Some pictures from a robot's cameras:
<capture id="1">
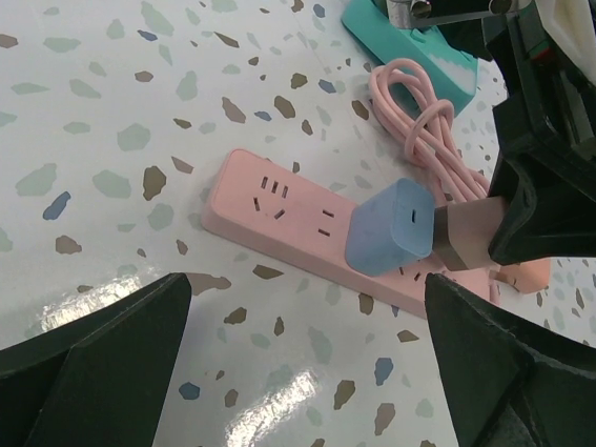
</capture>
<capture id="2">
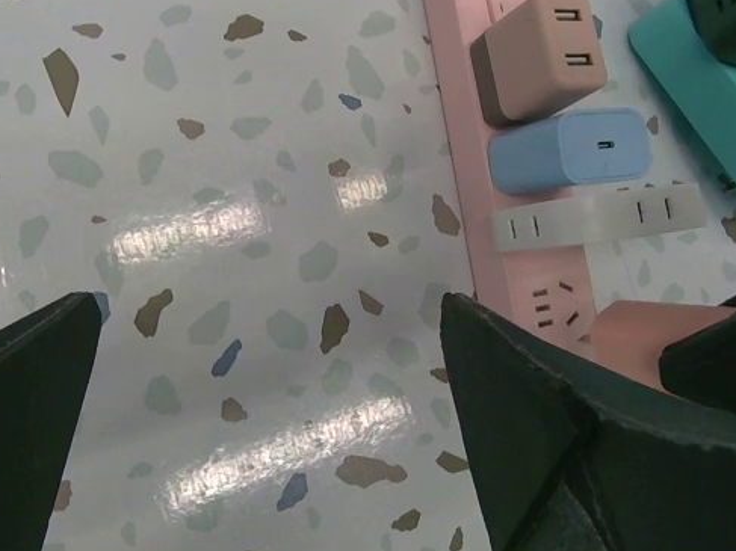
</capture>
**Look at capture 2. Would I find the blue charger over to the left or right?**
right

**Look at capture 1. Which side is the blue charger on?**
right

